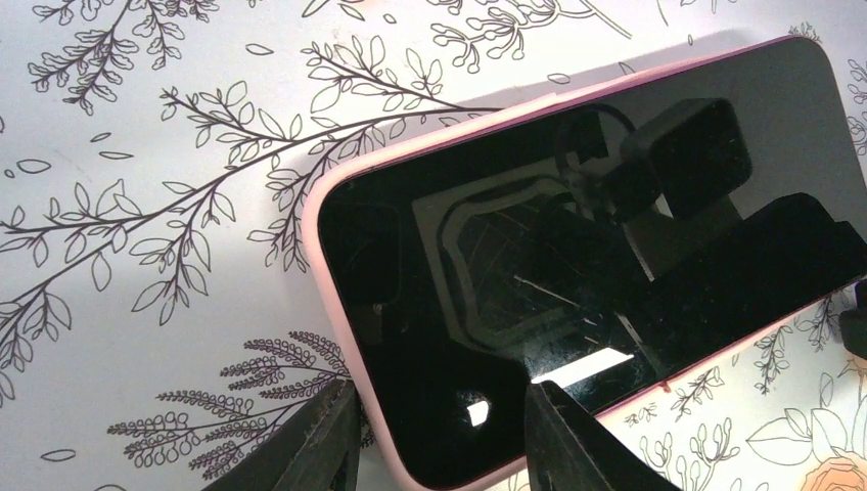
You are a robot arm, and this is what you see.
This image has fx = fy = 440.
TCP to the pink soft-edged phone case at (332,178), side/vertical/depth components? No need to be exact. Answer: 1 inch to the left / 2 inches up / 1 inch forward
